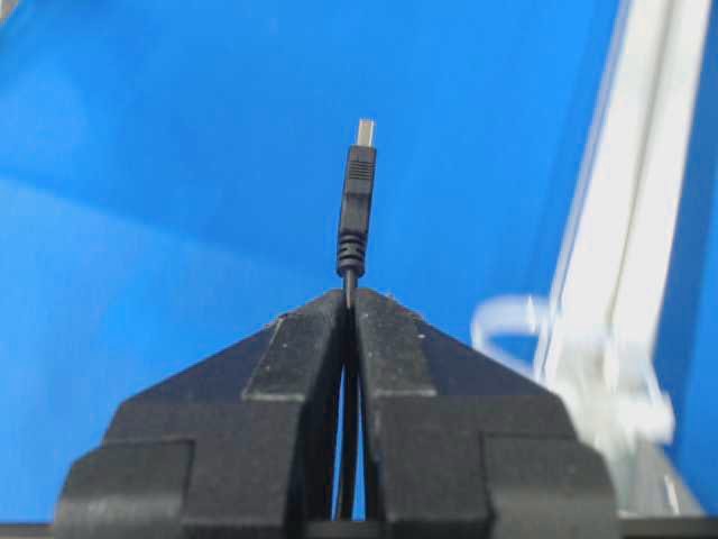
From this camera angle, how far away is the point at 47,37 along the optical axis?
0.313m

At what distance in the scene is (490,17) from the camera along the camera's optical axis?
0.318 meters

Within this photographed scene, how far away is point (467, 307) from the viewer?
256mm

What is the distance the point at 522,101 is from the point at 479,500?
255 millimetres

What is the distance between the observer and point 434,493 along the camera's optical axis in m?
0.067

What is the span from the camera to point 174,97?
0.298 metres

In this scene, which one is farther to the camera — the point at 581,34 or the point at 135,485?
the point at 581,34

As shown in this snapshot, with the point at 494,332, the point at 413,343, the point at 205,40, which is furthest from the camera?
the point at 205,40

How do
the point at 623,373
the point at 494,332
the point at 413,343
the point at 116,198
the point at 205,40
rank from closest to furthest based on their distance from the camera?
the point at 413,343
the point at 623,373
the point at 494,332
the point at 116,198
the point at 205,40

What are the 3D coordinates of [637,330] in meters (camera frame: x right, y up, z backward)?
(0.087, -0.016, -0.224)

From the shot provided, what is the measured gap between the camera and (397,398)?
0.083 metres

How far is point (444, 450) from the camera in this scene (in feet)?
0.239

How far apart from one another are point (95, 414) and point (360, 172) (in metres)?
0.130

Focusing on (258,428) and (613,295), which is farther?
(613,295)

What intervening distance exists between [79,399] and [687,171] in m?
0.239

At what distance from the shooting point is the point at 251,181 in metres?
0.279

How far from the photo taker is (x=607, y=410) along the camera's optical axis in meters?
0.205

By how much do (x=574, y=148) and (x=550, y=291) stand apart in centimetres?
6.4

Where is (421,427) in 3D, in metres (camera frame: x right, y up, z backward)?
(0.007, -0.015, -0.076)

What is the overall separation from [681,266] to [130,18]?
24.8 cm

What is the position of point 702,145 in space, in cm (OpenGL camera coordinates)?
(13.8, 5.3, -28.9)

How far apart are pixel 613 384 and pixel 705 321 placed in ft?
0.217

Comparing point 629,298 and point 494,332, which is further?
point 494,332
